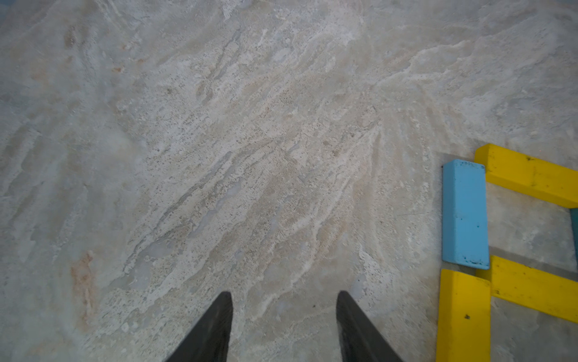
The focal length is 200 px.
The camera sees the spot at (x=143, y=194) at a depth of 19 cm.
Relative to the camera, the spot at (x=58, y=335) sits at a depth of 16 cm.
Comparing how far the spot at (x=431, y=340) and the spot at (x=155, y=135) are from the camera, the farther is the spot at (x=155, y=135).
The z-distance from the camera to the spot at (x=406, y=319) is 17 cm.
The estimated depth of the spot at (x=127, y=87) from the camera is 21 cm.
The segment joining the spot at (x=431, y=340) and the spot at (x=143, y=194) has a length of 27 cm.
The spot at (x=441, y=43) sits 24 cm from the camera.
